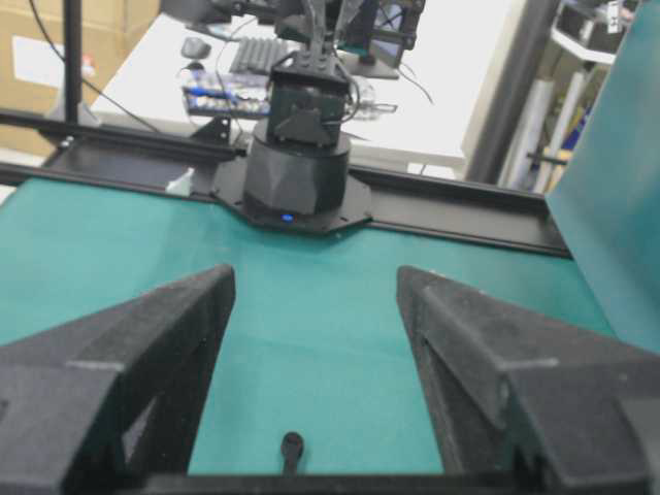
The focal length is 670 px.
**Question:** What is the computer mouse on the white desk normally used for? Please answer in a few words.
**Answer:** Moving a pointer on a screen

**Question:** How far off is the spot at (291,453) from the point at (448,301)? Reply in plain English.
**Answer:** The distance from the point at (448,301) to the spot at (291,453) is 40.4 centimeters.

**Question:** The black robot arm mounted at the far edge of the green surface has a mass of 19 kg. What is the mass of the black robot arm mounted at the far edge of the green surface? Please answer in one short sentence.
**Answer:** The robot arm has a mass of 19 kg.

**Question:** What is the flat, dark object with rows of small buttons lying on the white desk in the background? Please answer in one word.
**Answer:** Keyboard

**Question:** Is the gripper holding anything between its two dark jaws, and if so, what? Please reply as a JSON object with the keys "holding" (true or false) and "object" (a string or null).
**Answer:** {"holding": false, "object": null}

